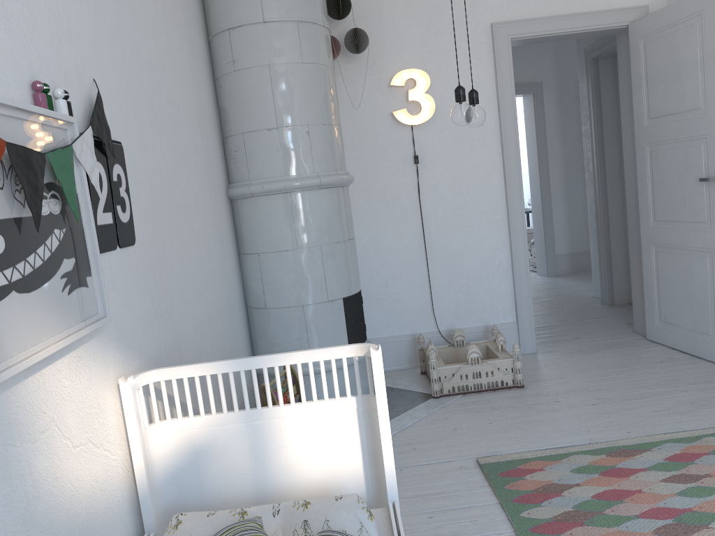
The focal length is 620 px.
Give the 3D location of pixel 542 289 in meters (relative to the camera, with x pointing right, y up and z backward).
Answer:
(1.90, -0.17, -6.36)

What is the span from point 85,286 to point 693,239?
134 inches

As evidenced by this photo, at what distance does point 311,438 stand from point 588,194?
182 inches

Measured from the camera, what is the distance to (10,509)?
3.47ft

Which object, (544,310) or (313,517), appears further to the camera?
(544,310)

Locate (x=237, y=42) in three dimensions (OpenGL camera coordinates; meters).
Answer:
(-0.64, 1.23, -3.31)

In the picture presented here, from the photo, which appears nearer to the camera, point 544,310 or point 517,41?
point 517,41

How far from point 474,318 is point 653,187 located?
4.60 ft

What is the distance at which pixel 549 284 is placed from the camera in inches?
260

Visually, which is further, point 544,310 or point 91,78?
point 544,310

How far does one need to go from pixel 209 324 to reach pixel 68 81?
1.37m

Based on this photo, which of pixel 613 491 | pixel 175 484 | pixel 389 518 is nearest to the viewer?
pixel 389 518

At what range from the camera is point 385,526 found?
1535 millimetres

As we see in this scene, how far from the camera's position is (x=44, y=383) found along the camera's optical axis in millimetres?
1222

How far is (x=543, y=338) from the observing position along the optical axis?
14.9 feet

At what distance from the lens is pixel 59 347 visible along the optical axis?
1.24 metres

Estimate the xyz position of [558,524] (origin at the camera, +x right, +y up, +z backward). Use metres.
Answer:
(0.69, -0.87, -2.14)

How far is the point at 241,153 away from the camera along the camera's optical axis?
3.42m

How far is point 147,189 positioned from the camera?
2.05 m

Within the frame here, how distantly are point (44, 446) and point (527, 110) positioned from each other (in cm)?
666

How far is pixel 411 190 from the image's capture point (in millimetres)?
4069

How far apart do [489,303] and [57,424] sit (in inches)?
130

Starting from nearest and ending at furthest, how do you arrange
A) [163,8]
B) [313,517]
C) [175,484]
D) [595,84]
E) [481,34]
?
[313,517], [175,484], [163,8], [481,34], [595,84]
